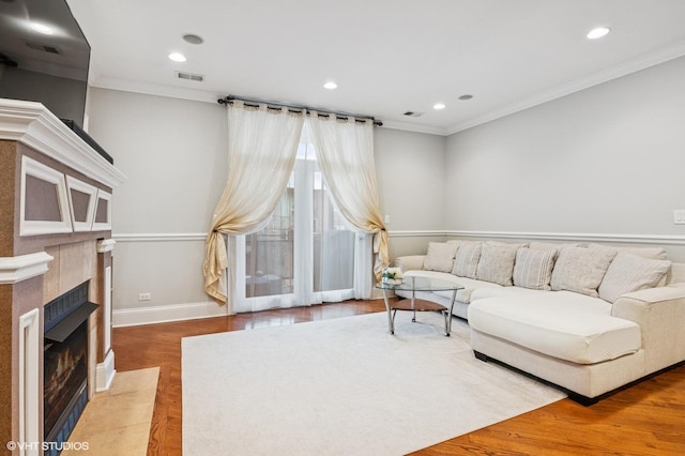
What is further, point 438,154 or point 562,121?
point 438,154

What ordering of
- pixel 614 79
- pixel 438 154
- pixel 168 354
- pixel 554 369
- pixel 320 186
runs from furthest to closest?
pixel 438 154 > pixel 320 186 > pixel 614 79 > pixel 168 354 > pixel 554 369

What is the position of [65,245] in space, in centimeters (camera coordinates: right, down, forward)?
(-135, 9, 163)

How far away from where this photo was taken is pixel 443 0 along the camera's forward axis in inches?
94.9

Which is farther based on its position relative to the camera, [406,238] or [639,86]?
[406,238]

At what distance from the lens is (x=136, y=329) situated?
3598mm

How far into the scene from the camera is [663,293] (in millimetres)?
2410

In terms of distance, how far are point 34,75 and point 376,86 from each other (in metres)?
3.15

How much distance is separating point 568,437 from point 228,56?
12.7 ft

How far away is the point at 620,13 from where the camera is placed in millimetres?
2531

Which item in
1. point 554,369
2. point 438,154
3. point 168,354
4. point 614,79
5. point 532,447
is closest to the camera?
point 532,447

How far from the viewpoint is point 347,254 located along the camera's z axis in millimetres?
4984

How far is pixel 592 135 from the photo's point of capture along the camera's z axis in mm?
3650

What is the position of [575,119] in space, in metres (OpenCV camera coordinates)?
(2.64, -1.23, 3.80)

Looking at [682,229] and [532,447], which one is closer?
[532,447]

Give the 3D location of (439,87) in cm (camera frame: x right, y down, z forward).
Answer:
(114, -166, 396)

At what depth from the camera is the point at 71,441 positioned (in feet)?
5.66

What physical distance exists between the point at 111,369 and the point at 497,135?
16.8 feet

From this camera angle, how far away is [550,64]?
3359 mm

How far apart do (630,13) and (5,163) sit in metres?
3.81

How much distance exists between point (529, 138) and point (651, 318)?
8.91ft

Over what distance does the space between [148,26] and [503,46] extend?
10.0 ft

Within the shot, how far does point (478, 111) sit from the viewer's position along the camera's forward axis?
479 centimetres
